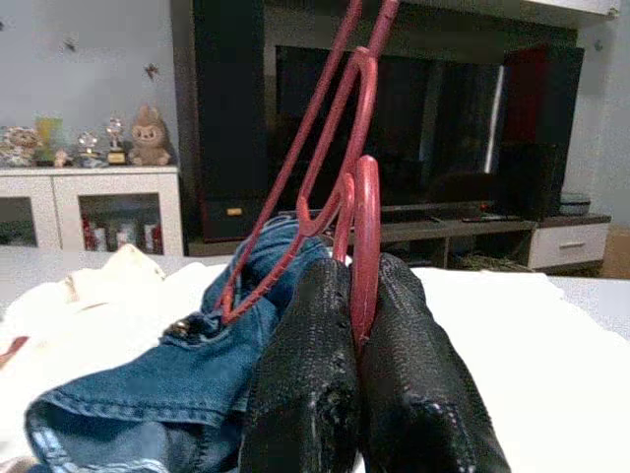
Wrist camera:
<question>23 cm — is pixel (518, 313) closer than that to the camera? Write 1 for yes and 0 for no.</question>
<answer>0</answer>
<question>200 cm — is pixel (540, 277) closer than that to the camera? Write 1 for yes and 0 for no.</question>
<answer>1</answer>
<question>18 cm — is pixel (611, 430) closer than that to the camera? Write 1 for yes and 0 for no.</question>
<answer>0</answer>
